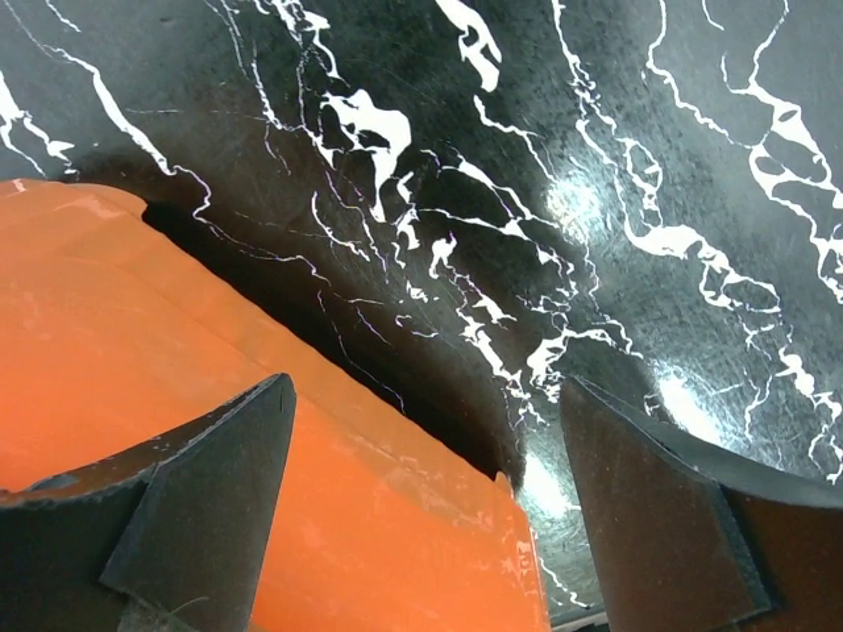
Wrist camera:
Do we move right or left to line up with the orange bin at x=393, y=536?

left

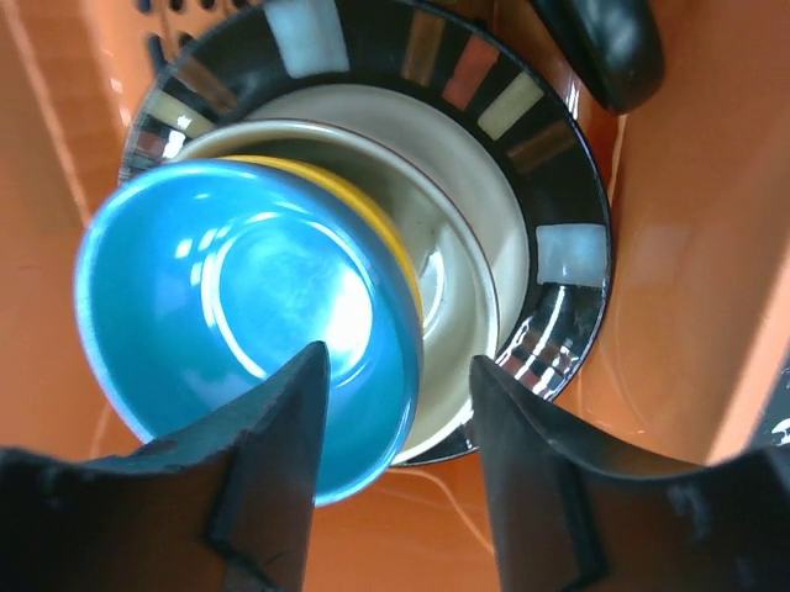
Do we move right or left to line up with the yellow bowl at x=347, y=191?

left

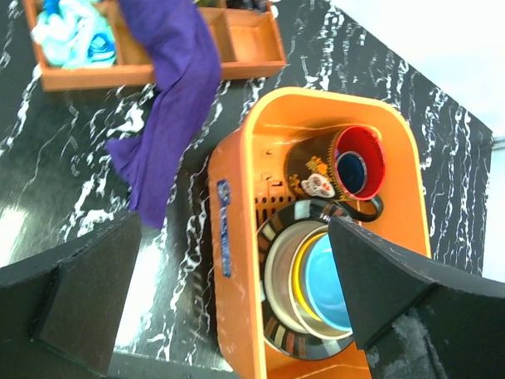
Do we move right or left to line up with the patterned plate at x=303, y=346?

right

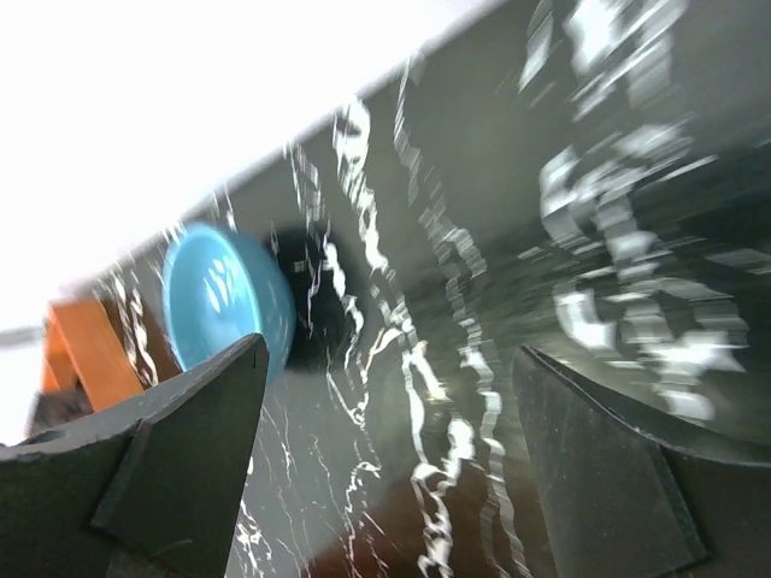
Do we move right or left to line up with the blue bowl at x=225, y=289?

left

